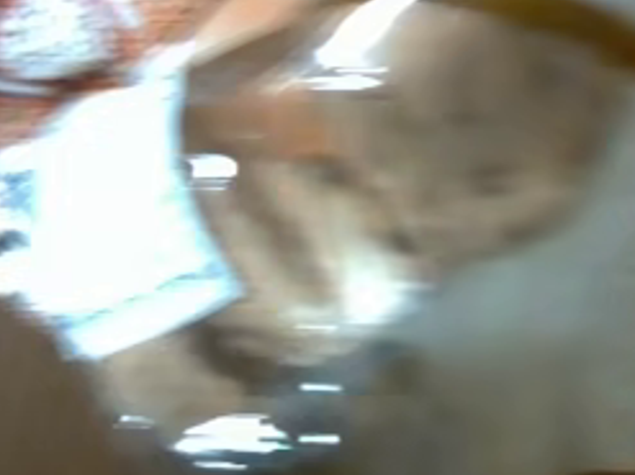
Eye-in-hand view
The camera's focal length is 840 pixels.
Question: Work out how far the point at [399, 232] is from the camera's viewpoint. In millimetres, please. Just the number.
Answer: 116

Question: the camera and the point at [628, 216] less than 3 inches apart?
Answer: No.

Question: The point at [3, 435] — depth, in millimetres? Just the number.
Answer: 170

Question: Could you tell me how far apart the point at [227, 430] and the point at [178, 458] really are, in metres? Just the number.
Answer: 0.008

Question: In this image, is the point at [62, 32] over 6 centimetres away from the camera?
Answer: Yes.

